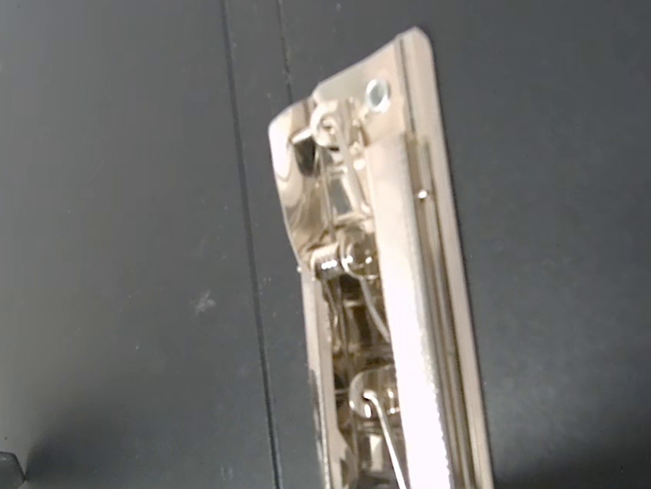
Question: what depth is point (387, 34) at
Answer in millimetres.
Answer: Somewhere near 96 mm.

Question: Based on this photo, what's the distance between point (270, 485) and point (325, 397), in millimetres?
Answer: Straight line: 35 mm.

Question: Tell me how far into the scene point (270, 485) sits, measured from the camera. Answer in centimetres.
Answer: About 11.9 cm from the camera.

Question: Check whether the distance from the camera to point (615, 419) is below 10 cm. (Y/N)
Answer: Y

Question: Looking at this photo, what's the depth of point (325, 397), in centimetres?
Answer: I'd estimate 9.8 cm.

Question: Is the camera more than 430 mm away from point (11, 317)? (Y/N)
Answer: N

